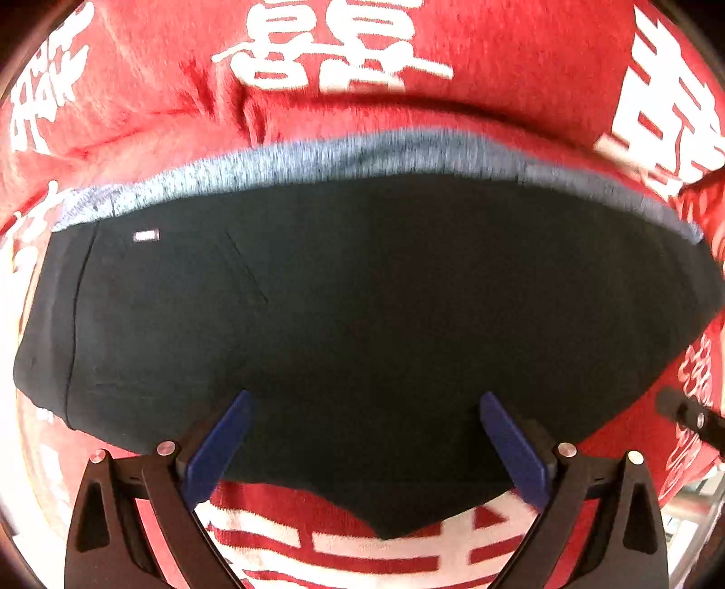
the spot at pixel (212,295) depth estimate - 12 centimetres.
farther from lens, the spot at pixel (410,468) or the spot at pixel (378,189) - The spot at pixel (378,189).
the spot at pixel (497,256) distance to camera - 13 centimetres.
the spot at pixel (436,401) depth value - 11 centimetres.
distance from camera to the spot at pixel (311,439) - 11 centimetres.
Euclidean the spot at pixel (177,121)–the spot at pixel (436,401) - 34 centimetres.
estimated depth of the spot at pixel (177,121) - 20 centimetres.
